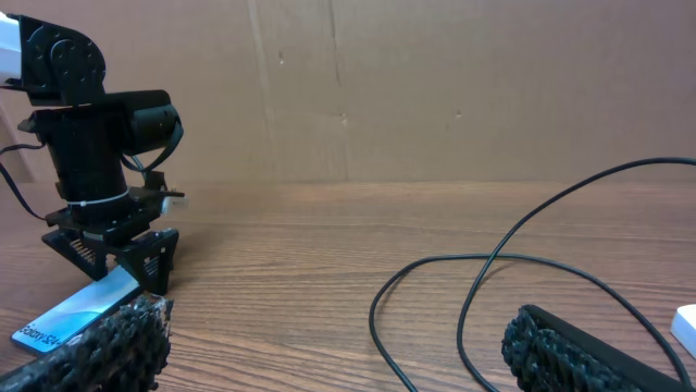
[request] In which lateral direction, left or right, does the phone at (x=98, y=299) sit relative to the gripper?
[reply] Left.
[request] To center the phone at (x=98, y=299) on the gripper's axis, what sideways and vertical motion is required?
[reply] Left 28.8 centimeters, down 20.9 centimeters.
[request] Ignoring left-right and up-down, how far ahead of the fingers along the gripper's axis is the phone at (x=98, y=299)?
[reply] Approximately 24.5 centimeters.
